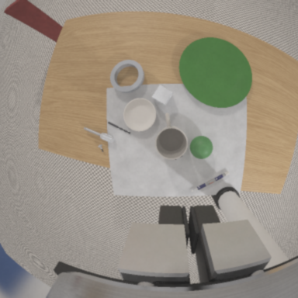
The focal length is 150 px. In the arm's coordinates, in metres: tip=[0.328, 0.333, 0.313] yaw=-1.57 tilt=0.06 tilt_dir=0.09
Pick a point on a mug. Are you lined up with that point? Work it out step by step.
Mug: at (171, 141)
Where the gripper would land: (173, 140)
Error right in the image ≈ -0.008 m
Error up in the image ≈ -0.003 m
Image right, in the arm's axes = (cos(yaw), sin(yaw)) = (cos(-1.57), sin(-1.57)) = (0.001, -1.000)
Image up, in the arm's axes = (-sin(yaw), cos(yaw)) = (1.000, 0.001)
Move = error right · image right + error up · image up = -0.008 · (0.001, -1.000) + (-0.003) · (1.000, 0.001) = (-0.003, 0.008) m
Goal = tip + move = (0.328, 0.333) + (-0.003, 0.008) = (0.325, 0.341) m
Distance to move = √((-0.003)² + 0.008²) = 0.009 m
Lined up (within 0.02 m)? 0.009 < 0.02, so yes
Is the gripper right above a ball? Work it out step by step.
Ball: at (201, 147)
Where the gripper would land: (173, 140)
Error right in the image ≈ 0.072 m
Error up in the image ≈ -0.007 m
Image right, in the arm's axes = (cos(yaw), sin(yaw)) = (cos(-1.57), sin(-1.57)) = (0.001, -1.000)
Image up, in the arm's axes = (-sin(yaw), cos(yaw)) = (1.000, 0.001)
Move = error right · image right + error up · image up = 0.072 · (0.001, -1.000) + (-0.007) · (1.000, 0.001) = (-0.007, -0.072) m
Goal = tip + move = (0.328, 0.333) + (-0.007, -0.072) = (0.321, 0.261) m
Distance to move = √((-0.007)² + (-0.072)²) = 0.072 m
Lined up (within 0.02 m)? 0.072 ≥ 0.02, so no
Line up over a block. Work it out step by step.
Block: at (162, 94)
Where the gripper would land: (173, 140)
Error right in the image ≈ -0.035 m
Error up in the image ≈ 0.129 m
Image right, in the arm's axes = (cos(yaw), sin(yaw)) = (cos(-1.57), sin(-1.57)) = (0.001, -1.000)
Image up, in the arm's axes = (-sin(yaw), cos(yaw)) = (1.000, 0.001)
Move = error right · image right + error up · image up = -0.035 · (0.001, -1.000) + 0.129 · (1.000, 0.001) = (0.129, 0.035) m
Goal = tip + move = (0.328, 0.333) + (0.129, 0.035) = (0.457, 0.368) m
Distance to move = √(0.129² + 0.035²) = 0.134 m
Lined up to begin with (within 0.02 m)? 0.134 ≥ 0.02, so no
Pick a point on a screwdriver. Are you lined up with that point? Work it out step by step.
Screwdriver: at (102, 135)
Where the gripper would land: (173, 140)
Error right in the image ≈ -0.219 m
Error up in the image ≈ 0.013 m
Image right, in the arm's axes = (cos(yaw), sin(yaw)) = (cos(-1.57), sin(-1.57)) = (0.001, -1.000)
Image up, in the arm's axes = (-sin(yaw), cos(yaw)) = (1.000, 0.001)
Move = error right · image right + error up · image up = -0.219 · (0.001, -1.000) + 0.013 · (1.000, 0.001) = (0.013, 0.219) m
Goal = tip + move = (0.328, 0.333) + (0.013, 0.219) = (0.341, 0.552) m
Distance to move = √(0.013² + 0.219²) = 0.219 m
Lined up (within 0.02 m)? 0.219 ≥ 0.02, so no
